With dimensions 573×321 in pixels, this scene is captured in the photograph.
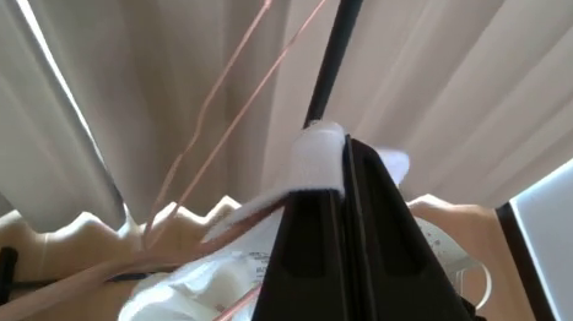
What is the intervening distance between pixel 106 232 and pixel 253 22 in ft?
3.209

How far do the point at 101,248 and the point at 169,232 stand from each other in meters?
0.219

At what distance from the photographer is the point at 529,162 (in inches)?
47.82

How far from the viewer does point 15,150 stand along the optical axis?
0.956 m

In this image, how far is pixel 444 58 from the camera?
768mm

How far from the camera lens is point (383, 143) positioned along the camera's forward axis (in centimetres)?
104.9

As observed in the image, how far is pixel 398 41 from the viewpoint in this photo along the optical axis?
2.379 ft

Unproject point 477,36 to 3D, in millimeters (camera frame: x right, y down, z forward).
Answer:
(355, -231, 716)

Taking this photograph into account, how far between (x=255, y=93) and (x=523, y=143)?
796mm

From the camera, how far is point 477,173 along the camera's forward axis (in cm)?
126.8

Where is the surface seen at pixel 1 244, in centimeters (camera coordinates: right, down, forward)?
(-89.4, 26.5, 126.5)

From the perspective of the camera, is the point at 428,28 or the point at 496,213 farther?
the point at 496,213

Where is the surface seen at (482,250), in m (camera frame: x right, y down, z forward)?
(0.786, 0.362, 1.527)

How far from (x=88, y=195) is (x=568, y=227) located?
5.039ft

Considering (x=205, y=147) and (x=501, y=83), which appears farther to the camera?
(x=205, y=147)

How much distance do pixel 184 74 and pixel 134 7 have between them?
172mm

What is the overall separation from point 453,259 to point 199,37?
3.068 feet

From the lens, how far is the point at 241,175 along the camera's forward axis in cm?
119.7

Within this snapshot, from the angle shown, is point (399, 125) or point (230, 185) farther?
point (230, 185)

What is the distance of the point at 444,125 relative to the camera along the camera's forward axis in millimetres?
991

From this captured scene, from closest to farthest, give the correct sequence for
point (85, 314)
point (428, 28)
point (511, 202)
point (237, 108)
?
point (428, 28)
point (237, 108)
point (85, 314)
point (511, 202)

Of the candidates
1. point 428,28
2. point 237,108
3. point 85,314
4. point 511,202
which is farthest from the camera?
point 511,202

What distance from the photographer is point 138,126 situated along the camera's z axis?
3.153 ft
